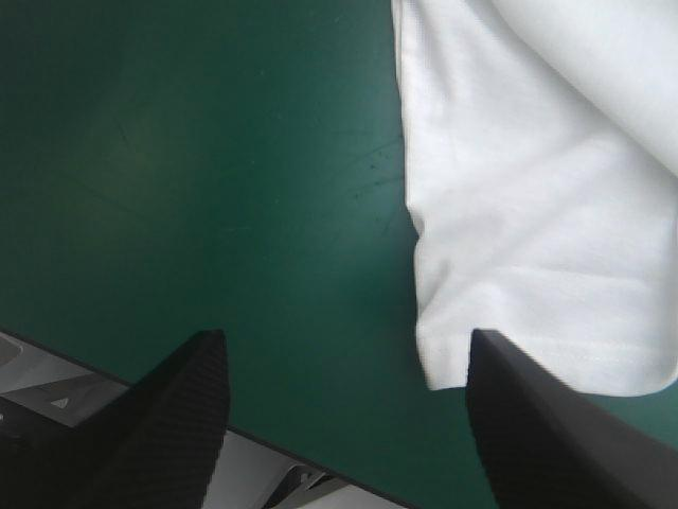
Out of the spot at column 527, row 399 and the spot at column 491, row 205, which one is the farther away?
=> The spot at column 491, row 205 sits farther back.
